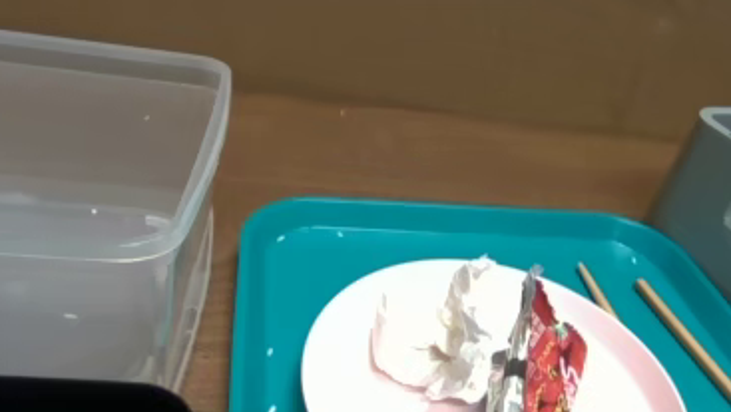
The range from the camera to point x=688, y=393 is 338 mm.
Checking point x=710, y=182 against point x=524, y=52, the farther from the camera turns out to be point x=524, y=52.
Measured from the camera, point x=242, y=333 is 320 mm away.
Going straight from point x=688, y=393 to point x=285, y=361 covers 220 mm.
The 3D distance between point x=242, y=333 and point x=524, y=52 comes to 401 mm.
